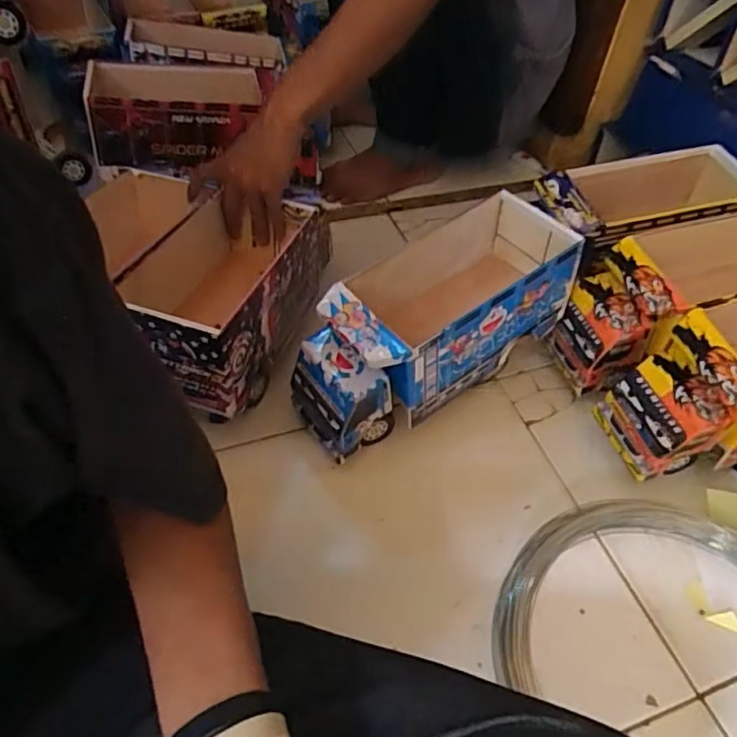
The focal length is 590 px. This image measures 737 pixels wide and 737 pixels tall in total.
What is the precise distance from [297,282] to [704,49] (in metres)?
0.70

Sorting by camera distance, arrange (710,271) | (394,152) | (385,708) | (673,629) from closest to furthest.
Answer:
(385,708) → (673,629) → (710,271) → (394,152)

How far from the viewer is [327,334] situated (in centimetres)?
63.2

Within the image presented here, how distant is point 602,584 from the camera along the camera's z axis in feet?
2.00

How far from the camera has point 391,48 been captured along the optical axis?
0.63m

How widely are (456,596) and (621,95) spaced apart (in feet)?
2.78

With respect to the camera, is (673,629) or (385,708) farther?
(673,629)

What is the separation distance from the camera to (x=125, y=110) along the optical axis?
2.688 ft

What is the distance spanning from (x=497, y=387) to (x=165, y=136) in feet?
1.94

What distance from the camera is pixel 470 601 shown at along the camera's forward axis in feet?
1.92

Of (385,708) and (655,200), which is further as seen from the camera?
(655,200)

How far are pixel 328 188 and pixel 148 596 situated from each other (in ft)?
2.53

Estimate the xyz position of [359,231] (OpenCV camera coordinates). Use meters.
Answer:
(-0.016, -0.237, 1.024)

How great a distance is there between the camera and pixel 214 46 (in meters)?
0.94

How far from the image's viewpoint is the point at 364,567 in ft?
2.00

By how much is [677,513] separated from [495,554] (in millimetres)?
208

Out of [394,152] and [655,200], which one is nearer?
[655,200]

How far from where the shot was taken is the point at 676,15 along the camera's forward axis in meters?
0.87

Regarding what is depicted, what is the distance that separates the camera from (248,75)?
0.92 meters

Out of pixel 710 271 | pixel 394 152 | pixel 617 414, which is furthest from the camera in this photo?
pixel 394 152

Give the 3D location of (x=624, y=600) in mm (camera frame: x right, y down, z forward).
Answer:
(260, 235, 600)

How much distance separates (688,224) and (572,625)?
0.50 m

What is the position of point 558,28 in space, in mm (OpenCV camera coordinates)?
(338, -607, 1057)
